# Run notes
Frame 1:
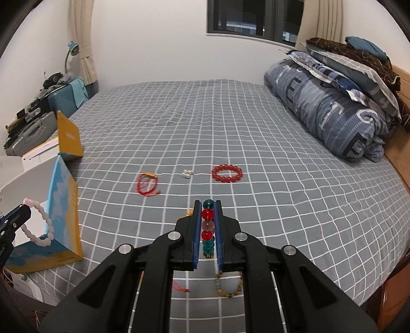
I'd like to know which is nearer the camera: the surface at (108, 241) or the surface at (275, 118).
In the comparison between the surface at (108, 241) and the surface at (275, 118), the closer to the camera is the surface at (108, 241).

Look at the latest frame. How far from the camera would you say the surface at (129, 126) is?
Measured from the camera, the surface at (129, 126) is 643 millimetres away.

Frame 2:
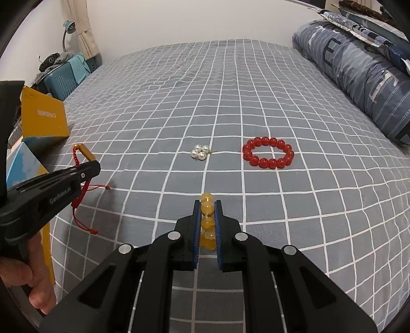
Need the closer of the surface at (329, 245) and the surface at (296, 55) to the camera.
The surface at (329, 245) and the surface at (296, 55) differ in depth, and the closer of them is the surface at (329, 245).

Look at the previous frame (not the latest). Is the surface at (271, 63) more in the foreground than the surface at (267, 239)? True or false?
False.

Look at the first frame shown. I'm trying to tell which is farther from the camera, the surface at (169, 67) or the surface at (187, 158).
Between the surface at (187, 158) and the surface at (169, 67), the one that lies farther from the camera is the surface at (169, 67).

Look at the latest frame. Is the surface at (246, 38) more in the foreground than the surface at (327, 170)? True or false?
False.

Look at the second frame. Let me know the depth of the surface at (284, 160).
The distance from the camera to the surface at (284, 160) is 212 millimetres.

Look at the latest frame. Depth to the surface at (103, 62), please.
The depth of the surface at (103, 62) is 855 millimetres.

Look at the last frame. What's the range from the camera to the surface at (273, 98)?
Relative to the camera, the surface at (273, 98) sits at a depth of 365 millimetres.

